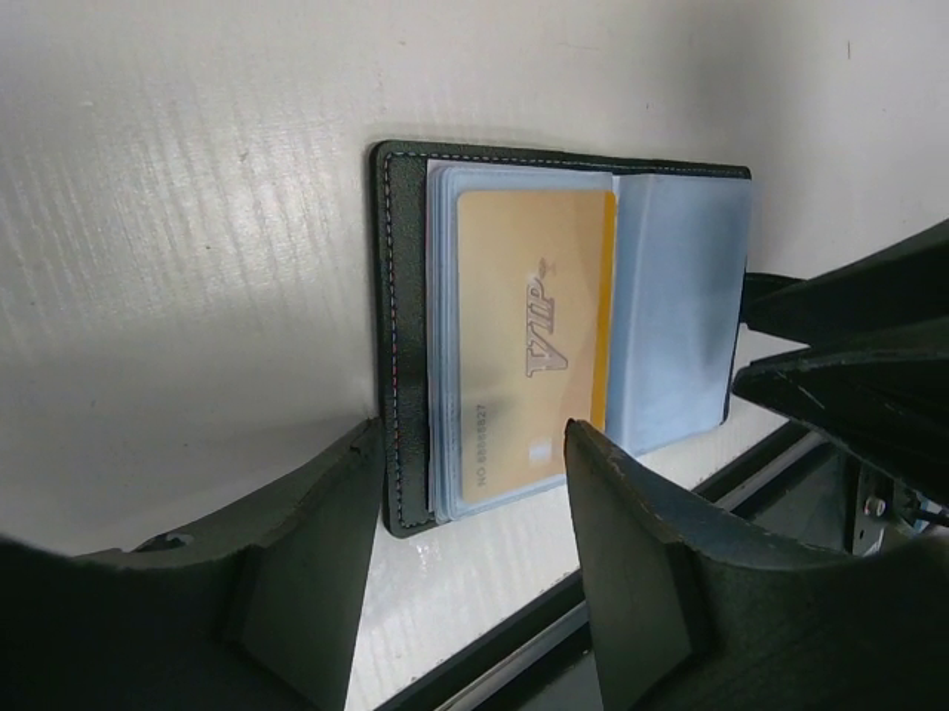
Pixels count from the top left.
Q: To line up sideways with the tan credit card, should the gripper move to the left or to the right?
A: right
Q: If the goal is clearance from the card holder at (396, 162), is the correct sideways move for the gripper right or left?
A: right
